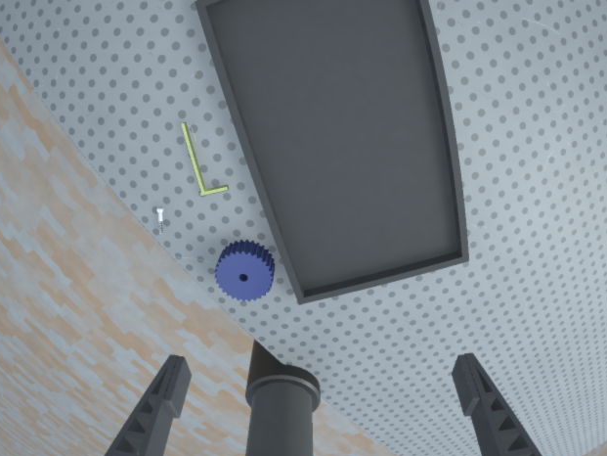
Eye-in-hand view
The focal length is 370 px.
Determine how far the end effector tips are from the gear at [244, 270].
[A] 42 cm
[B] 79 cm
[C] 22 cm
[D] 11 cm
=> [C]
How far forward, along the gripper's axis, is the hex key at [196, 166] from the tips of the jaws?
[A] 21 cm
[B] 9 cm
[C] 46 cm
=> [A]
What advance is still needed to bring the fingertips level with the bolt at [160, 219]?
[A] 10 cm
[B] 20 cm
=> [B]
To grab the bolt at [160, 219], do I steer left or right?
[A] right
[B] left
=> [B]
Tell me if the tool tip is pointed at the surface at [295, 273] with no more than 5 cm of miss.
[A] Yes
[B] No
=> [B]
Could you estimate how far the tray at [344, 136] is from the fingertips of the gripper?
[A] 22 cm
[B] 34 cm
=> [A]
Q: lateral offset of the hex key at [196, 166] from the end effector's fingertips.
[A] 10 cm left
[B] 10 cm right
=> [A]
